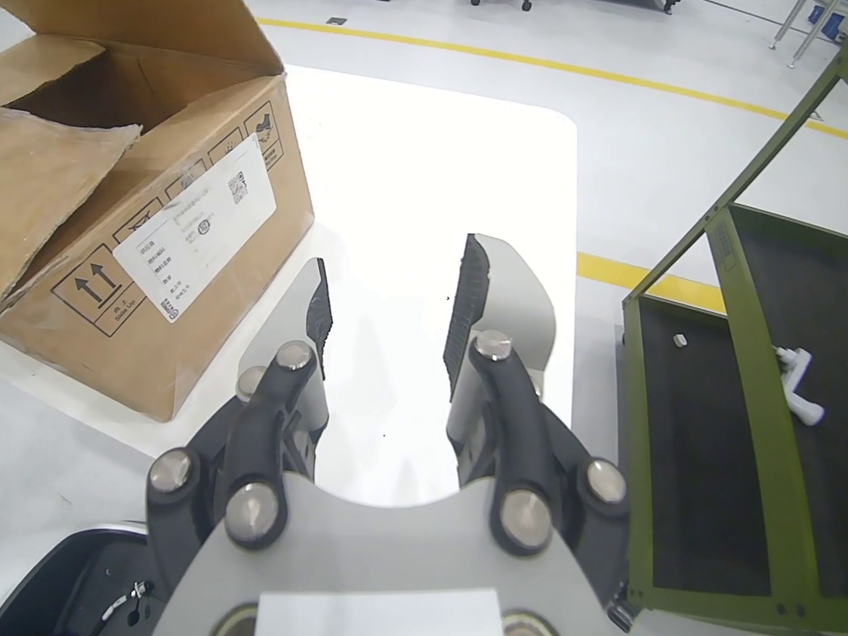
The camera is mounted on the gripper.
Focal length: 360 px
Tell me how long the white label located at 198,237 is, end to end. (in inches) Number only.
4.9

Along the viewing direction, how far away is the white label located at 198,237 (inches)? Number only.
9.6

